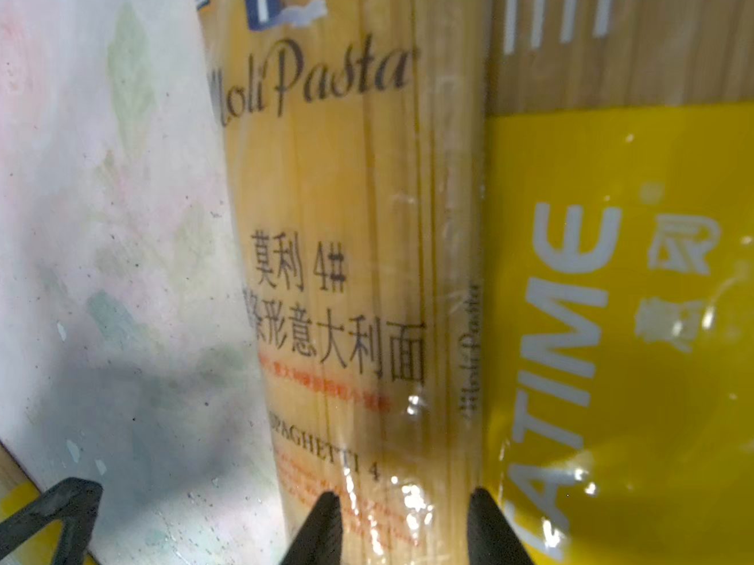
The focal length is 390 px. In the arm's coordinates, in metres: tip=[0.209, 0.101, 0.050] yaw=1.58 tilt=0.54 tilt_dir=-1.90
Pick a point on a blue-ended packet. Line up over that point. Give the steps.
Blue-ended packet: pixel (362, 285)
Going straight down, the gripper lands at: (398, 504)
Gap right in the picture ≈ -0.009 m
Gap up in the picture ≈ 0.051 m
Picture right, in the arm's axes = (cos(yaw), sin(yaw)) = (cos(1.58), sin(1.58)) = (-0.009, 1.000)
Picture up, in the arm's axes = (-sin(yaw), cos(yaw)) = (-1.000, -0.009)
Move = gap right · picture right + gap up · picture up = -0.009 · (-0.009, 1.000) + 0.051 · (-1.000, -0.009) = (-0.051, -0.009) m
Target = tip + move = (0.209, 0.101) + (-0.051, -0.009) = (0.158, 0.092) m
Length of the move = √((-0.051)² + (-0.009)²) = 0.052 m
Lined up already (within 0.02 m)? 0.052 ≥ 0.02, so no
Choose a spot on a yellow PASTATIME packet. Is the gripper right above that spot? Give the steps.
Yellow PASTATIME packet: pixel (703, 317)
Going straight down, the gripper lands at: (398, 504)
Gap right in the picture ≈ 0.053 m
Gap up in the picture ≈ 0.051 m
Picture right, in the arm's axes = (cos(yaw), sin(yaw)) = (cos(1.58), sin(1.58)) = (-0.009, 1.000)
Picture up, in the arm's axes = (-sin(yaw), cos(yaw)) = (-1.000, -0.009)
Move = gap right · picture right + gap up · picture up = 0.053 · (-0.009, 1.000) + 0.051 · (-1.000, -0.009) = (-0.051, 0.053) m
Target = tip + move = (0.209, 0.101) + (-0.051, 0.053) = (0.158, 0.154) m
Length of the move = √((-0.051)² + 0.053²) = 0.074 m
Lined up (within 0.02 m)? 0.074 ≥ 0.02, so no
